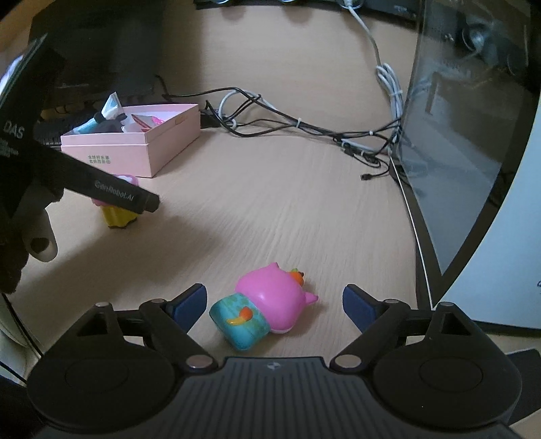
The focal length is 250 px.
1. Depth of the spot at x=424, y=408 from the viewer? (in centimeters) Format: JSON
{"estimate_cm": 3.6}
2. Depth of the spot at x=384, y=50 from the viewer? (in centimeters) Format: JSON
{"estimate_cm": 37.5}
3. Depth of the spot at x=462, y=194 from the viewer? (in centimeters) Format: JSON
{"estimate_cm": 15.9}
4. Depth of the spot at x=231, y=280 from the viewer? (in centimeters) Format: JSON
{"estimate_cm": 20.3}
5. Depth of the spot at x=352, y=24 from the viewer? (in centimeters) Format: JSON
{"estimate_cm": 36.4}
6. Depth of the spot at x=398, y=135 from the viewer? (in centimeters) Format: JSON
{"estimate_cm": 40.7}
